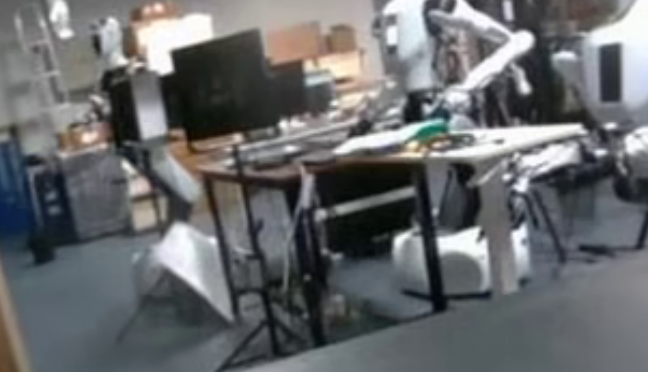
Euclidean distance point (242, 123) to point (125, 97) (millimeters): 914
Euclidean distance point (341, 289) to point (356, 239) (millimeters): 749
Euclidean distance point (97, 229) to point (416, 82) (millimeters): 3900
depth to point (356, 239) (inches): 167.2
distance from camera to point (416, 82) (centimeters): 310.2
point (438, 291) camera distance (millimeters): 2663
